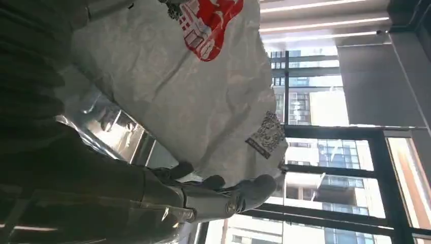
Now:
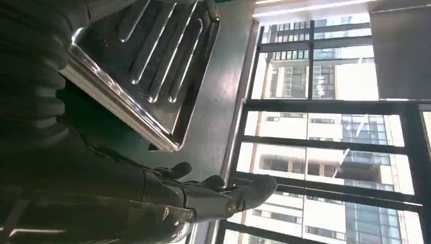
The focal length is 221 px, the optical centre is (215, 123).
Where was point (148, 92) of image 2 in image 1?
moved
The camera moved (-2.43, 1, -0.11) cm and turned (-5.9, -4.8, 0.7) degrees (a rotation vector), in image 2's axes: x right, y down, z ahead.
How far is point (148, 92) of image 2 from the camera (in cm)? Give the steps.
Match in image 1: it moved, so can't triangulate
Depth by eye ≈ 30.3 cm
